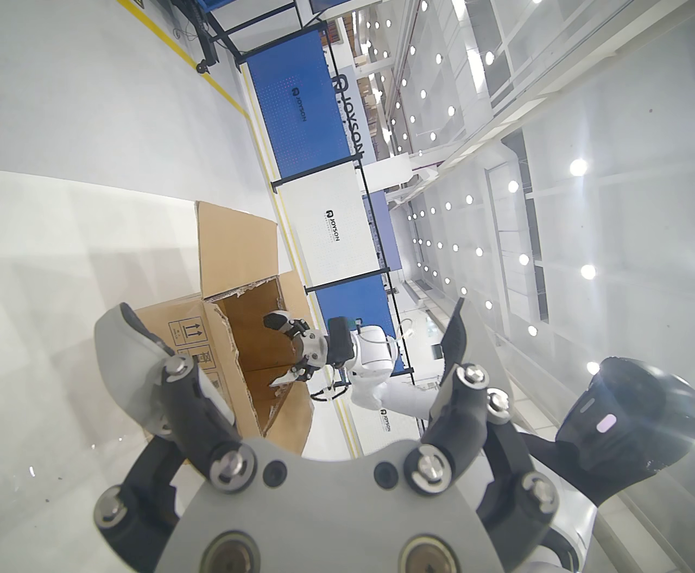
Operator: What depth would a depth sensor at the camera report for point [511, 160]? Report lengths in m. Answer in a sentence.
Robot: Point [511, 160] appears at a camera distance of 4.61 m.
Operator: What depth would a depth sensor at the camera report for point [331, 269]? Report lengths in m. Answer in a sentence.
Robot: Point [331, 269] appears at a camera distance of 3.29 m.
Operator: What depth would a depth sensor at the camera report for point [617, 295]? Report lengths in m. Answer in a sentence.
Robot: Point [617, 295] appears at a camera distance of 3.42 m.
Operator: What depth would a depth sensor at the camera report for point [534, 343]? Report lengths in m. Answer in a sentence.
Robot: Point [534, 343] appears at a camera distance of 5.10 m.
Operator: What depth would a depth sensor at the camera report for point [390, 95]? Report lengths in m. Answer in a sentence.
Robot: Point [390, 95] appears at a camera distance of 6.72 m.
